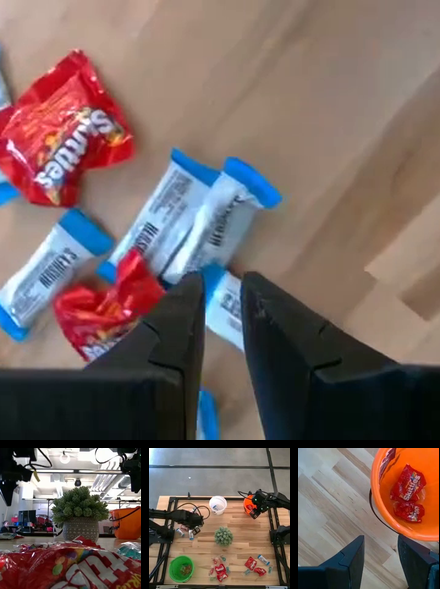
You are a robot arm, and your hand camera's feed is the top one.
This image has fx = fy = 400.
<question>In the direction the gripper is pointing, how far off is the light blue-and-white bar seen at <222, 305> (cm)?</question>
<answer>8.8 cm.</answer>
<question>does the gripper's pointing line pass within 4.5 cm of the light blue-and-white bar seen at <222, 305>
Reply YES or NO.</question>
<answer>NO.</answer>
